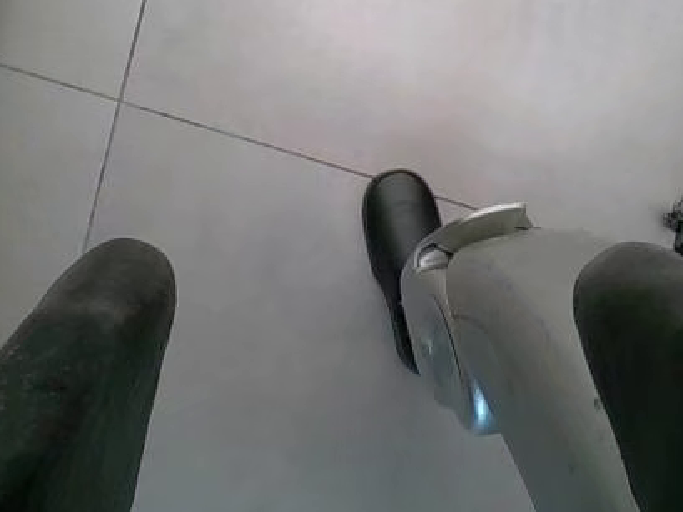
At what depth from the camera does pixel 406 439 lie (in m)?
0.645

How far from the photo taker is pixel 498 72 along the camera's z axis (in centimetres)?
59.4

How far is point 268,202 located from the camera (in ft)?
1.981

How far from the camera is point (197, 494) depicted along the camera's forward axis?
0.653 metres

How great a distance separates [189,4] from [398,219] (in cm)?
25.5

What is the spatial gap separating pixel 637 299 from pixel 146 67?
0.558 m

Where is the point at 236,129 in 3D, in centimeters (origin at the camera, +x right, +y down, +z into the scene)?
(-9.2, -11.1, 59.2)

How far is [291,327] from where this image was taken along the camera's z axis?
624mm

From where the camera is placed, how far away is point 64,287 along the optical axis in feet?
0.275

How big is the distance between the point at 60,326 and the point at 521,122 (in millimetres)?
569

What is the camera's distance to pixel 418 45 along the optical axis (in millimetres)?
588

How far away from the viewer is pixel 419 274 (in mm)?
383

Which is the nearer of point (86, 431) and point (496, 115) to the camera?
point (86, 431)

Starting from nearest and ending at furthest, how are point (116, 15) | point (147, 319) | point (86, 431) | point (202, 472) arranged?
point (86, 431), point (147, 319), point (116, 15), point (202, 472)

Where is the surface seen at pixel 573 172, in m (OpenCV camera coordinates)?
(0.205, -0.074, 0.604)

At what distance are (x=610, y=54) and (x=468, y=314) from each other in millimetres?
417

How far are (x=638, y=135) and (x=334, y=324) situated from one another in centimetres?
31.8

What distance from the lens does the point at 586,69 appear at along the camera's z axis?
1.952 feet

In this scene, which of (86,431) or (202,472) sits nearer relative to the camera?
(86,431)

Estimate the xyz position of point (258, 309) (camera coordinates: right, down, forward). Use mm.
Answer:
(-76, 48, 619)

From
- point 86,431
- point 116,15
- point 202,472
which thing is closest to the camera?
point 86,431

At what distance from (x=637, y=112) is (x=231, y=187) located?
36.4 cm

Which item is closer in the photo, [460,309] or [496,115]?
[460,309]
